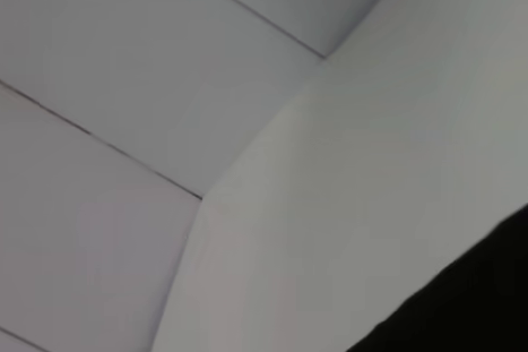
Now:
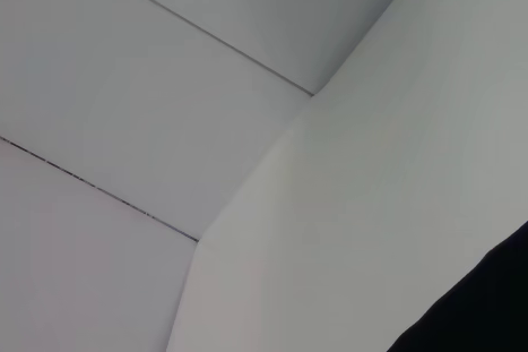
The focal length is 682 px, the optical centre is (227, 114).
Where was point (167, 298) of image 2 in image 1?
[168, 254]
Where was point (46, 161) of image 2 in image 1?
[53, 113]
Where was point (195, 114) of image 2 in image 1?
[203, 73]
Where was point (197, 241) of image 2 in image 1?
[200, 199]
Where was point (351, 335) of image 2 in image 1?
[353, 299]
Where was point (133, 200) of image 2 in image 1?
[138, 156]
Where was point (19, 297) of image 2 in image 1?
[22, 245]
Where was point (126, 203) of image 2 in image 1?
[130, 158]
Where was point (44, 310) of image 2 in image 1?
[46, 260]
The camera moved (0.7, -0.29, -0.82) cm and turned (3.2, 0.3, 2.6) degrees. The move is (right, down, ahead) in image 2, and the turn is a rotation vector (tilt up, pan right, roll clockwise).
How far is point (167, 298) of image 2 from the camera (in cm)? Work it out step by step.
In image 1: (168, 254)
Lens distortion: small
Corrected for the turn = (168, 254) rotated by (-3.2, -0.3, -2.6) degrees = (171, 297)
Shift in x = 171 - 167 = 4 px, too small to triangulate
Estimated depth ~ 117.9 cm
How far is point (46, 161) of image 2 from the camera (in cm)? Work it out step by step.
In image 1: (53, 113)
Lens distortion: small
Corrected for the turn = (53, 113) rotated by (-3.2, -0.3, -2.6) degrees = (50, 159)
Shift in x = 50 - 46 = 4 px, too small to triangulate
Estimated depth ~ 121.2 cm
